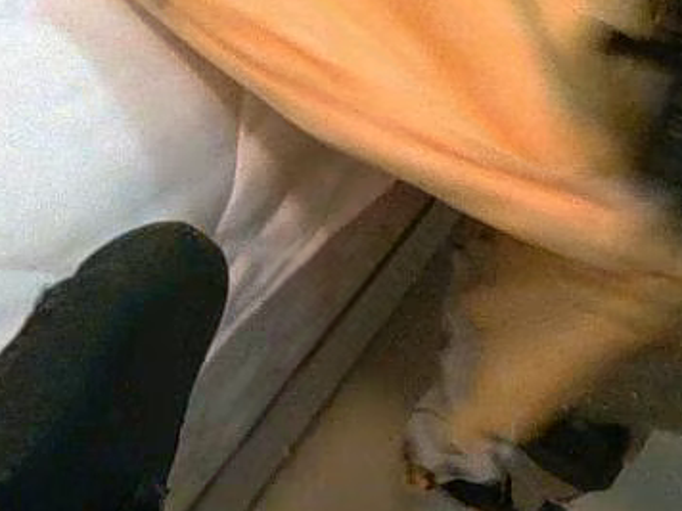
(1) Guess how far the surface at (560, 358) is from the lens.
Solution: It's roughly 397 mm from the lens.
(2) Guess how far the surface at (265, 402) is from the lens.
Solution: It's roughly 517 mm from the lens.
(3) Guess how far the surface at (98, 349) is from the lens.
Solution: It's roughly 72 mm from the lens.
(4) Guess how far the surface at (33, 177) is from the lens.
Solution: It's roughly 292 mm from the lens.
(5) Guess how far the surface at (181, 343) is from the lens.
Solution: It's roughly 89 mm from the lens.
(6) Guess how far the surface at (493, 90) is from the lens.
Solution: It's roughly 263 mm from the lens.
